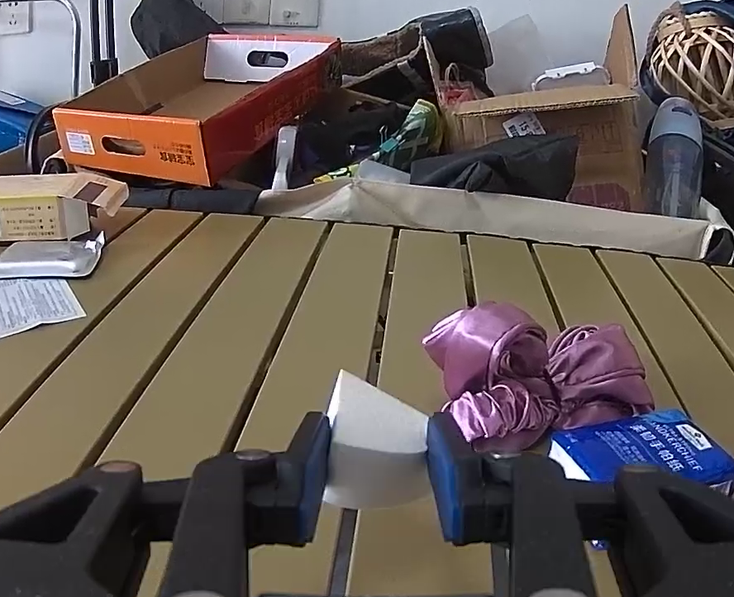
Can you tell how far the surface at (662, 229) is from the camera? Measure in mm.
563 mm

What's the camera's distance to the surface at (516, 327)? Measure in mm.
240 mm

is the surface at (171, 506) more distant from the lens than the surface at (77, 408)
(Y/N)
N

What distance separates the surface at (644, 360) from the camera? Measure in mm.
366 mm

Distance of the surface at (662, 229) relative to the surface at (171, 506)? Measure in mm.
581 mm

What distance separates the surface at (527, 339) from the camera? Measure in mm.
249 mm

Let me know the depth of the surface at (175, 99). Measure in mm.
827 mm

